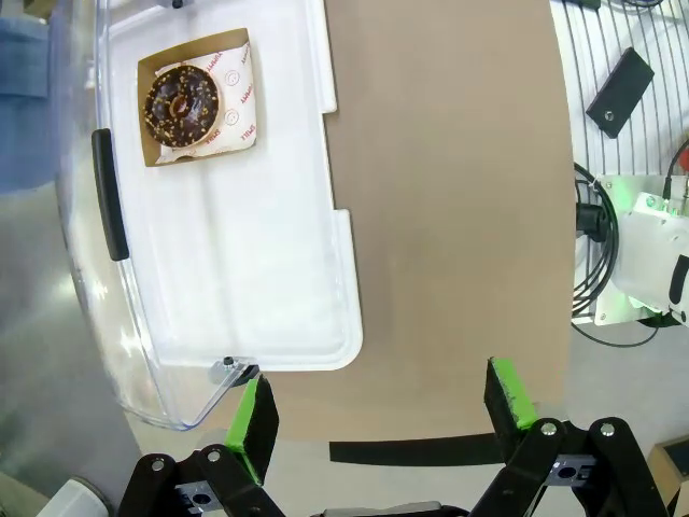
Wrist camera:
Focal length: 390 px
Which lies at the greater depth: the spot at column 62, row 320 or the spot at column 595, row 46?
Answer: The spot at column 62, row 320.
how far away is the spot at column 559, row 236 from the camera in this shot
Answer: Around 38.7 centimetres.
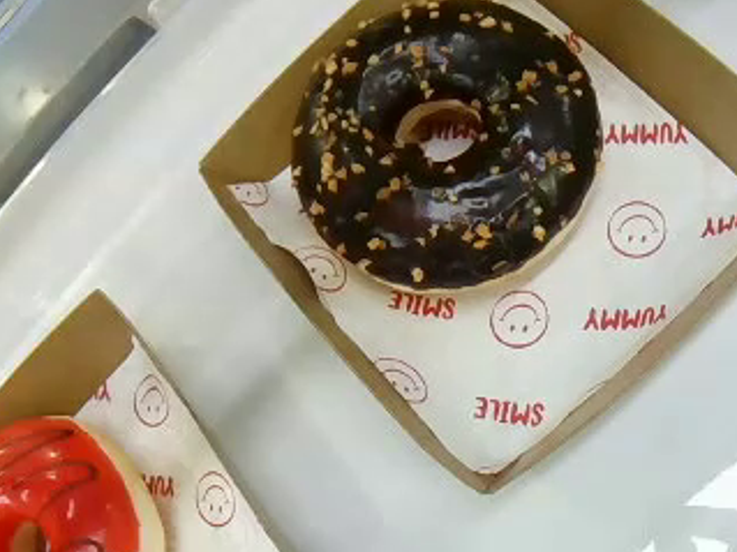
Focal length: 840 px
Which lies at the greater depth: the spot at column 222, row 151 or the spot at column 516, row 227?
Answer: The spot at column 222, row 151.
how far away is the spot at column 504, row 356 from the camera in this shot
Answer: Around 24.3 centimetres.
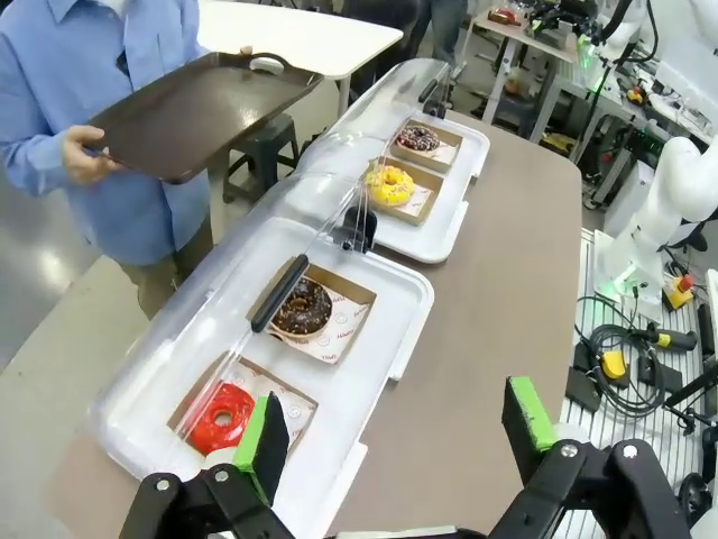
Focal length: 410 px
Which lies at the greater depth: the spot at column 7, row 248 or the spot at column 237, row 512?
Answer: The spot at column 7, row 248.
how far away is the spot at column 325, row 91 from the camera in this shot
Answer: Around 253.7 centimetres.
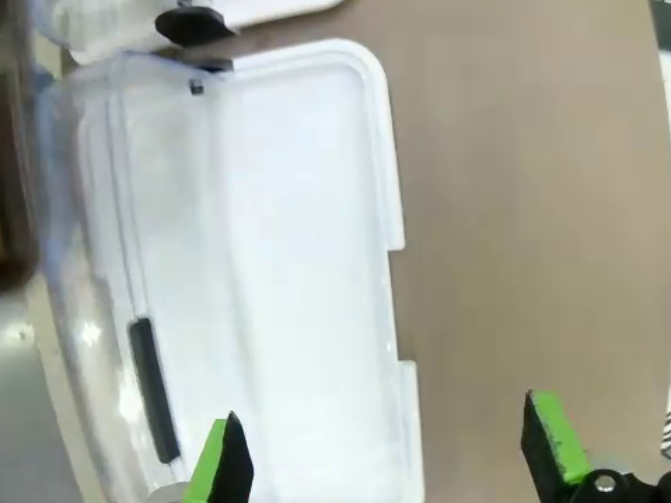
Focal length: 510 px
how far away is the spot at column 355, row 472 from the camera in this shot
Answer: Around 46.8 centimetres.
